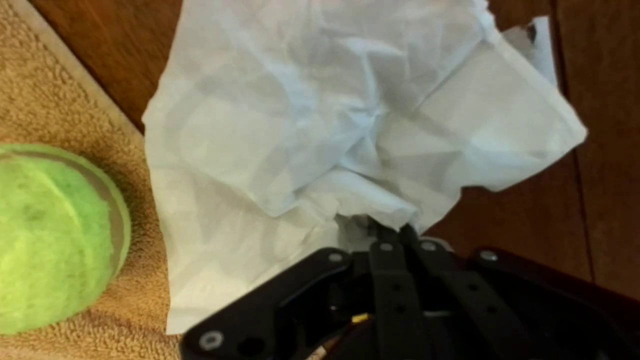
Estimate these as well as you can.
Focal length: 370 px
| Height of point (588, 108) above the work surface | 0.0 inches. |
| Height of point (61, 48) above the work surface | 0.0 inches. |
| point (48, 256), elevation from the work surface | 2.1 inches. |
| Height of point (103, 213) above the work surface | 1.4 inches. |
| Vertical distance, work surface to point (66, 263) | 2.1 inches. |
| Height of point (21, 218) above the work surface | 2.0 inches. |
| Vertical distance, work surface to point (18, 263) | 2.3 inches. |
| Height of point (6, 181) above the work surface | 1.8 inches. |
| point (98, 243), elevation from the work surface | 1.7 inches. |
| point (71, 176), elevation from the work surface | 1.3 inches. |
